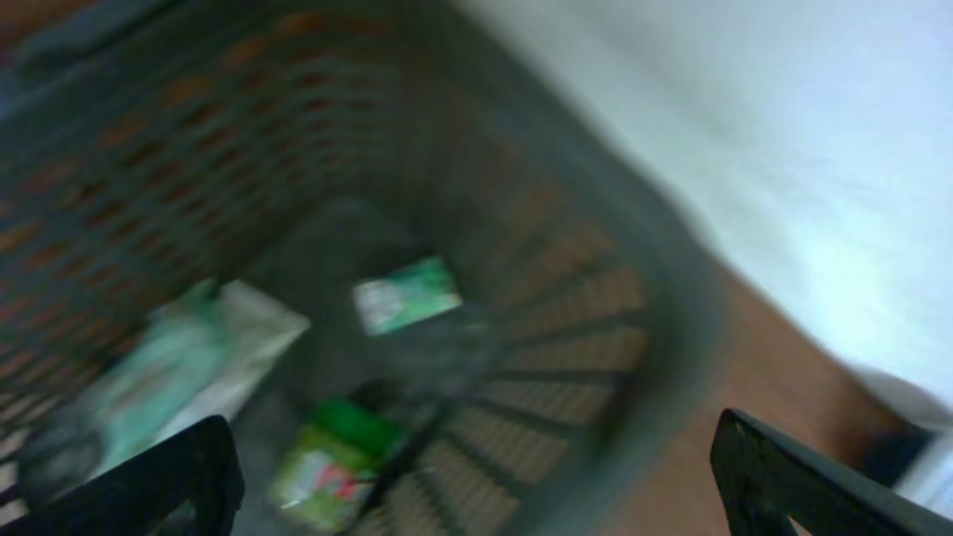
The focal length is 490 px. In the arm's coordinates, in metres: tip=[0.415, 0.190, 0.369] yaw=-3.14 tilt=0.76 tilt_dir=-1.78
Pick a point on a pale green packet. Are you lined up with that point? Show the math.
Pale green packet: pixel (411, 295)
Where the gripper would land if lowered straight down: (397, 417)
Error right in the picture ≈ 0.005 m
Error up in the picture ≈ 0.101 m
Picture right, in the arm's axes = (cos(yaw), sin(yaw)) = (cos(-3.14), sin(-3.14)) = (-1.000, -0.002)
Picture up, in the arm's axes = (-sin(yaw), cos(yaw)) = (0.002, -1.000)
Move = error right × picture right + error up × picture up = 0.005 × (-1.000, -0.002) + 0.101 × (0.002, -1.000) = (-0.005, -0.101) m
Goal = tip + move = (0.415, 0.190) + (-0.005, -0.101) = (0.410, 0.089) m
Length of the move = √((-0.005)² + (-0.101)²) = 0.101 m
Lined up (within 0.02 m)? 0.101 ≥ 0.02, so no
